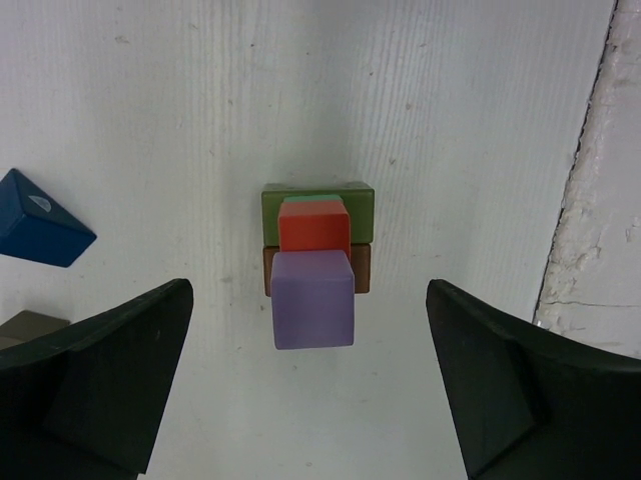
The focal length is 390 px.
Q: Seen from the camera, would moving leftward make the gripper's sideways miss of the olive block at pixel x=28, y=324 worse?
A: No.
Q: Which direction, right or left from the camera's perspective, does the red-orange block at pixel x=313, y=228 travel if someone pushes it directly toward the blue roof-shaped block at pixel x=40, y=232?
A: Left.
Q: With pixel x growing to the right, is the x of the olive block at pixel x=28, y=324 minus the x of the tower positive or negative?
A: Negative.
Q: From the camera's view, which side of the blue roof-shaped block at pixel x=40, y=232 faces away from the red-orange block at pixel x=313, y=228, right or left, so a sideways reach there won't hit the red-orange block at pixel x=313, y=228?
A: Left.
